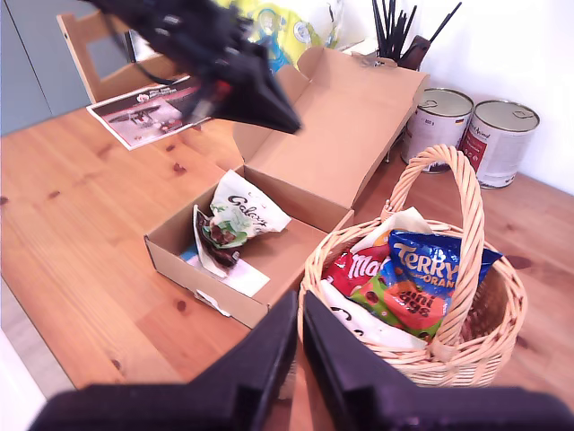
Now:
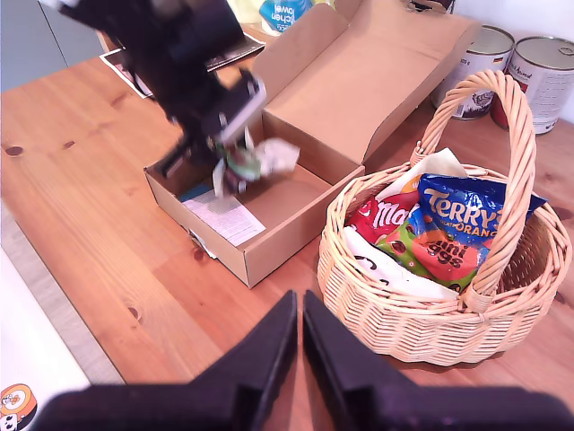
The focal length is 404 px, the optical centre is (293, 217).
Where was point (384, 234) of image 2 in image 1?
[358, 285]
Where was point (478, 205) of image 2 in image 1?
[442, 258]
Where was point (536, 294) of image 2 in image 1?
[496, 342]
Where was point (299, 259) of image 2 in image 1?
hidden
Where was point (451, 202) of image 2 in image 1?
[418, 255]
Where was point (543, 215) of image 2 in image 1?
[501, 268]
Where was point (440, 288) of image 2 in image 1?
[410, 338]
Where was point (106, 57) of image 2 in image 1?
[93, 109]
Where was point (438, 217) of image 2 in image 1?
[407, 269]
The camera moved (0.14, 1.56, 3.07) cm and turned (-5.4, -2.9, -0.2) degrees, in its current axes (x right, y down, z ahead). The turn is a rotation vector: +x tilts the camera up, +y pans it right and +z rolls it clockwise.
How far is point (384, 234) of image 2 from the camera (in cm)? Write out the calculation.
Match in image 1: (358, 285)
Lens distortion: small
Corrected for the turn = (358, 285) rotated by (5.4, 2.9, 0.2) degrees = (378, 247)
Shift in y = 247 - 234 = 13 px
Pixels from centre = 247 - 217 = 30 px
Depth = (focal length · move down - pixels from centre · move ahead) / shift = (404 · 1.56 - 30 · 3.07) / 13 = (630.24 - 92.1) / 13 = 538.14 / 13 = 41.4 cm
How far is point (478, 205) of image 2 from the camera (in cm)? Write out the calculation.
Match in image 1: (442, 258)
Lens distortion: small
Corrected for the turn = (442, 258) rotated by (5.4, 2.9, 0.2) degrees = (465, 221)
Shift in y = 221 - 205 = 16 px
Pixels from centre = 221 - 217 = 4 px
Depth = (focal length · move down - pixels from centre · move ahead) / shift = (404 · 1.56 - 4 · 3.07) / 16 = (630.24 - 12.28) / 16 = 617.96 / 16 = 38.6 cm
